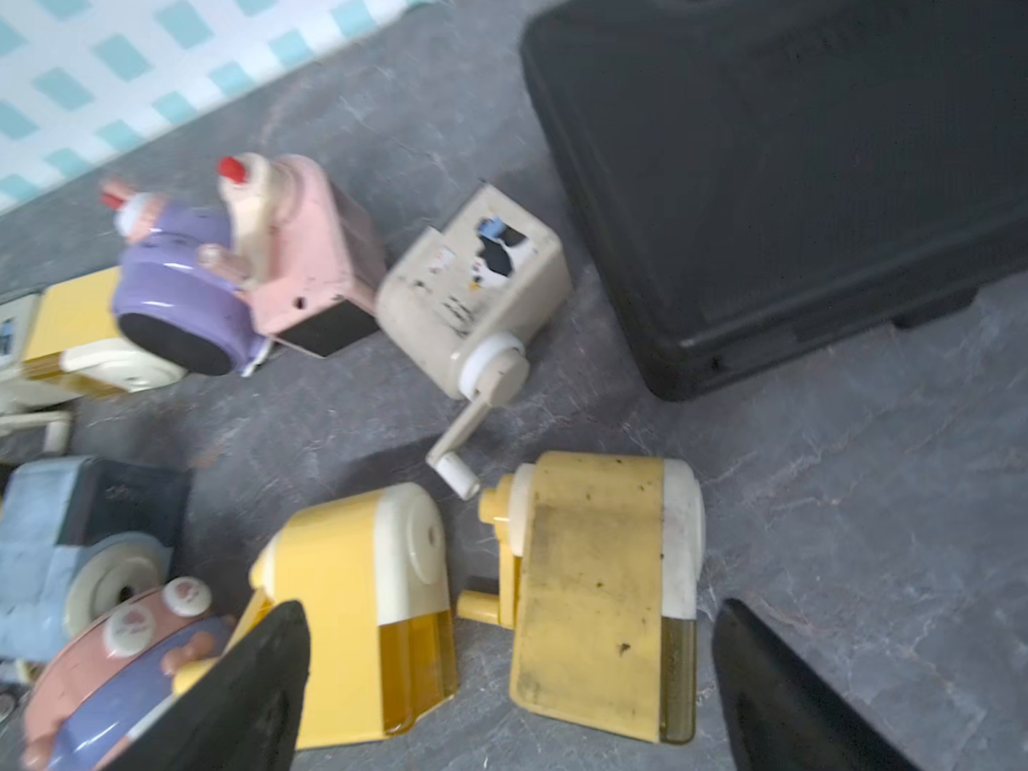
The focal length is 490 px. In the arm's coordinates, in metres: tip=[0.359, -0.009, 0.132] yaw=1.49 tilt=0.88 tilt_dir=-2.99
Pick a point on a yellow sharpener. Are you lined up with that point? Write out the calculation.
Yellow sharpener: pixel (606, 595)
Spot straight below the gripper: (577, 620)
Gap right in the image ≈ 0.010 m
Gap up in the image ≈ 0.008 m
Image right, in the arm's axes = (cos(yaw), sin(yaw)) = (cos(1.49), sin(1.49)) = (0.081, 0.997)
Image up, in the arm's axes = (-sin(yaw), cos(yaw)) = (-0.997, 0.081)
Move = gap right × image right + gap up × image up = 0.010 × (0.081, 0.997) + 0.008 × (-0.997, 0.081) = (-0.007, 0.011) m
New position = tip + move = (0.359, -0.009) + (-0.007, 0.011) = (0.352, 0.002) m
Distance to move = √((-0.007)² + 0.011²) = 0.013 m
Lined up (within 0.02 m)? 0.013 < 0.02, so yes
